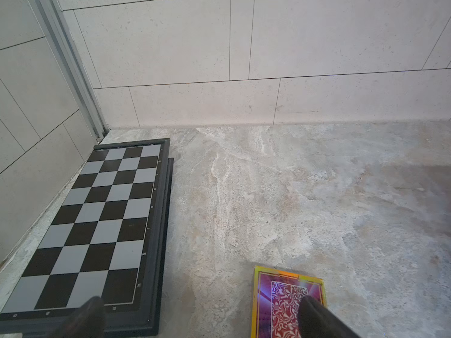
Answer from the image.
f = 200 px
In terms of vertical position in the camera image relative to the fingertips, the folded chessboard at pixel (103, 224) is further up.
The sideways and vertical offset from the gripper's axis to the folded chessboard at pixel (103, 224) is 0.109 meters to the left and 0.046 meters down.
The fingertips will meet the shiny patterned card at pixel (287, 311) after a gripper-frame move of 0.066 meters to the right, 0.071 meters down and 0.039 meters forward.
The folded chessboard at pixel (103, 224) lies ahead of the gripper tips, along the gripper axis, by 0.112 meters.
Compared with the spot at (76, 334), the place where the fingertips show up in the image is higher.
